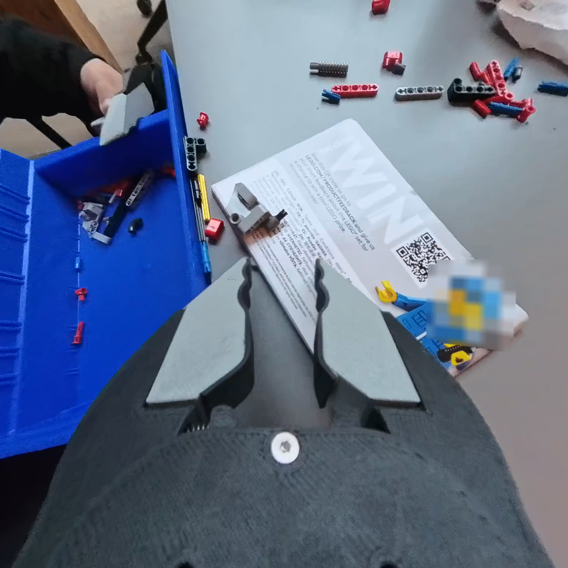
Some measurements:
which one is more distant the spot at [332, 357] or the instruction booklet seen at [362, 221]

I think the instruction booklet seen at [362, 221].

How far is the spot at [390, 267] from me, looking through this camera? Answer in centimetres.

Estimated at 16.7 centimeters.

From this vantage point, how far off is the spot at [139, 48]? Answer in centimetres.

Close to 104.6 centimeters.

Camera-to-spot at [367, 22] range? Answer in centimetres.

Maybe 22.2 centimeters.

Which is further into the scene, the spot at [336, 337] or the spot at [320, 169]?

I'd go with the spot at [320, 169].

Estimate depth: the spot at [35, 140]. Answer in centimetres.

The camera is 118.8 centimeters from the spot at [35, 140].

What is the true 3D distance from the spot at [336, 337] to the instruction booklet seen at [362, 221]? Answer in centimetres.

Just about 12.2 centimeters.

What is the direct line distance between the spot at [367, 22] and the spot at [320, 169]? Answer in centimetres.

roughly 16.6 centimeters

